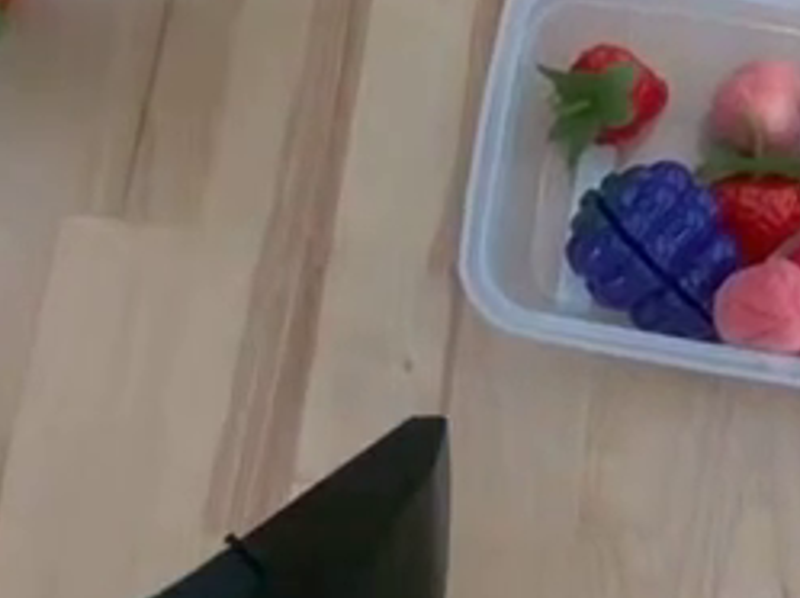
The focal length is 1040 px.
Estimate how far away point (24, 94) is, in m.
0.364
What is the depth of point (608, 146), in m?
0.355
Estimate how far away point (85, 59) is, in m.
0.367
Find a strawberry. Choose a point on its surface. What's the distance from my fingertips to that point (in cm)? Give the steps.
Where the fingertips would meet: pixel (638, 457), depth ≈ 10.9 cm
Strawberry: pixel (612, 94), depth ≈ 33.5 cm
Ahead = object depth - fingertip depth = 33.5 - 10.9 = 22.6 cm
Right of the fingertips ≈ 1.4 cm
Down from the fingertips ≈ -7.8 cm
Straight-line distance = √(ahead² + right² + down²) = √(22.6² + 1.4² + (-7.8)²) = 23.9 cm
